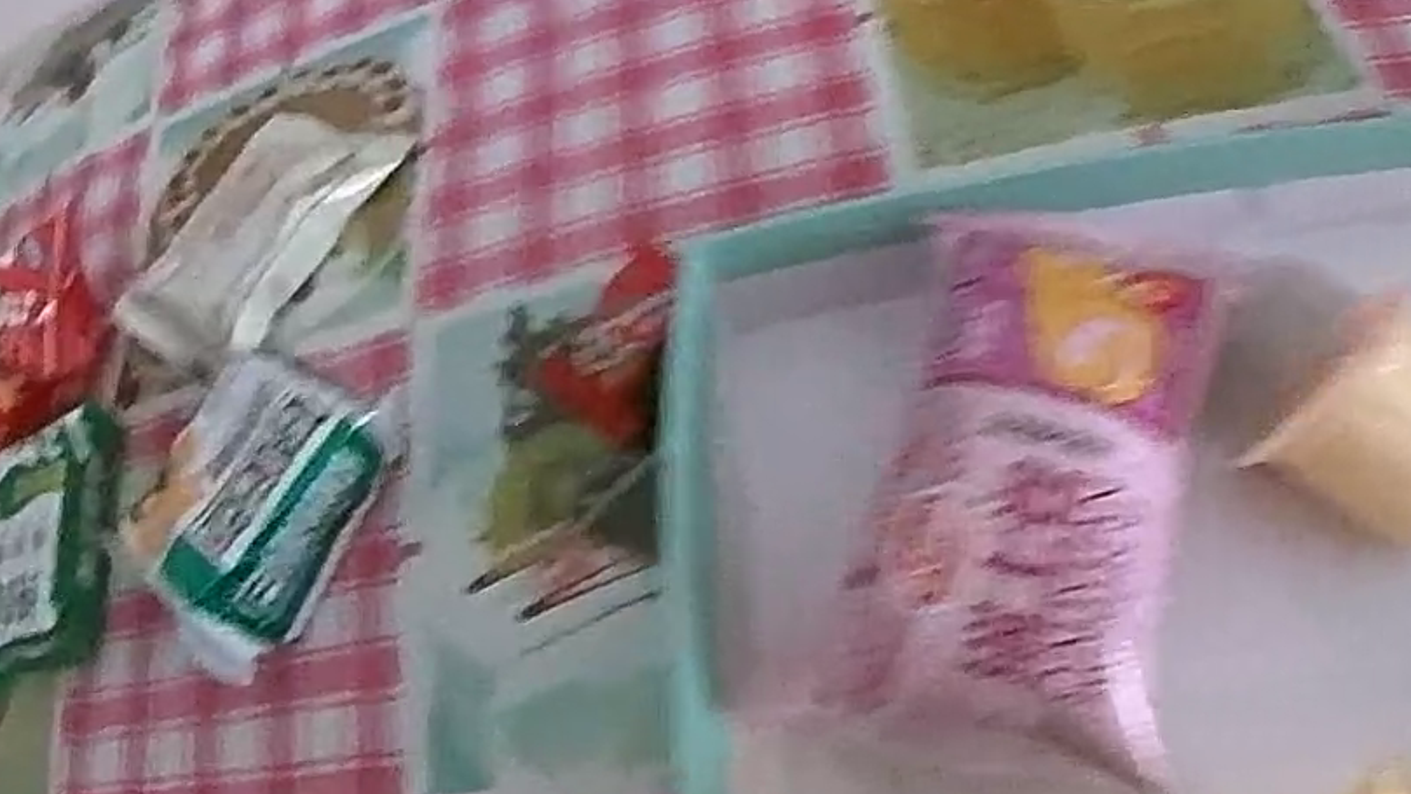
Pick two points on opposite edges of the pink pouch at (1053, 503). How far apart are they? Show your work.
Physical span ≈ 4.6 cm
Edges: (885, 482), (1178, 519)
Span in the image = √((1178 - 885)² + (519 - 482)²) = 295 px
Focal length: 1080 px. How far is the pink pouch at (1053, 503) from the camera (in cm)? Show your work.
Depth = focal length · physical span / span in the image = 1080 · 4.6 / 295 = 16.8 cm
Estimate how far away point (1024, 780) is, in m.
0.180
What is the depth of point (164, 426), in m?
0.266
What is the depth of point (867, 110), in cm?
24.6
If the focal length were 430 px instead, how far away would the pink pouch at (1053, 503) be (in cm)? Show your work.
Depth = focal length · physical span / span in the image = 430 · 4.6 / 295 = 6.7 cm
